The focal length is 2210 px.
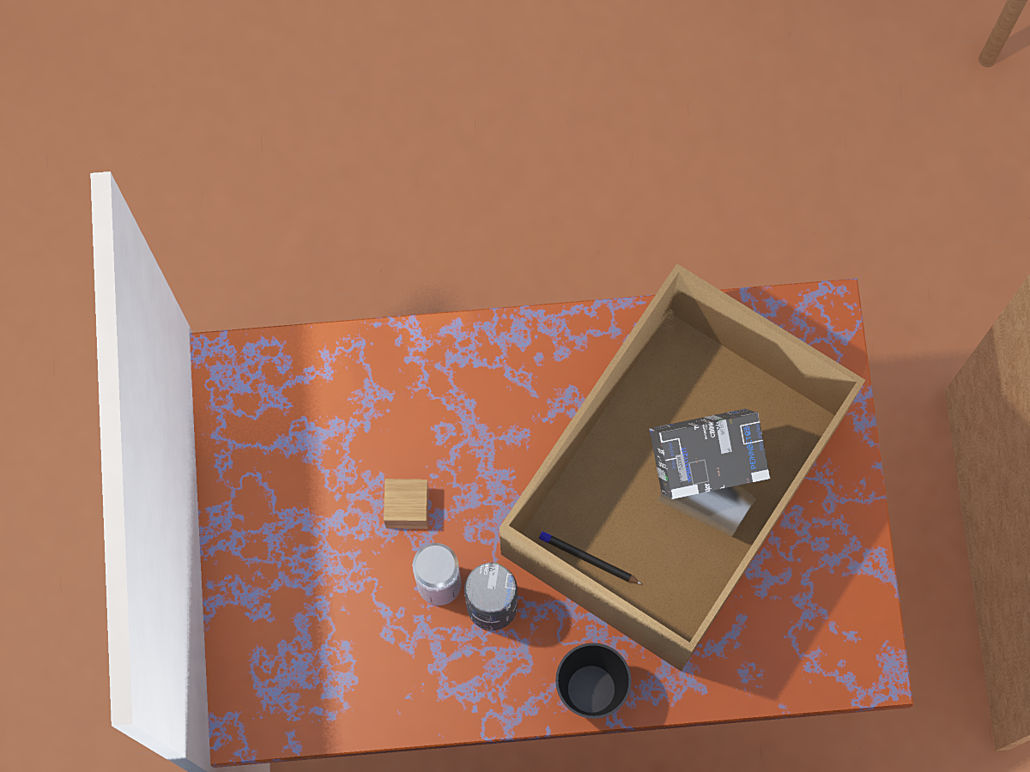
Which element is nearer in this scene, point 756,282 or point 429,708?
point 429,708

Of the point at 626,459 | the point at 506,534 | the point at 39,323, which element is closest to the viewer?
the point at 506,534

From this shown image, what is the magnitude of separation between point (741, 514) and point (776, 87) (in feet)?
3.744

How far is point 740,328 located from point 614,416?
0.650ft

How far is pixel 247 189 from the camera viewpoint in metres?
3.528

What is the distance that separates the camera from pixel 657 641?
8.427ft

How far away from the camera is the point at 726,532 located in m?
2.652

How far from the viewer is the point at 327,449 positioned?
272.8 centimetres

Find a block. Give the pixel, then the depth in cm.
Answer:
[406,503], 265.8 cm

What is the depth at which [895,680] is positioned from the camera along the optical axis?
8.703 feet

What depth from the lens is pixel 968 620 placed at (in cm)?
334.7

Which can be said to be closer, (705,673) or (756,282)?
(705,673)

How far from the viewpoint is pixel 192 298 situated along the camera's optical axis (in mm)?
3482

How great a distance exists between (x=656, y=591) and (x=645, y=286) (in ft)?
2.963

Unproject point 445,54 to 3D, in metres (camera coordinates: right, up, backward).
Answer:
(-0.114, 0.539, -3.587)

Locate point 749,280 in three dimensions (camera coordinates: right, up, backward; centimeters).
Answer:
(37.1, 16.7, -348.7)

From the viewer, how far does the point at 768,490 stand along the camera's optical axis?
2.710 meters

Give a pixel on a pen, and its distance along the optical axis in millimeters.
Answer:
(587, 557), 2678 millimeters

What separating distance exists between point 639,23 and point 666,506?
3.807ft
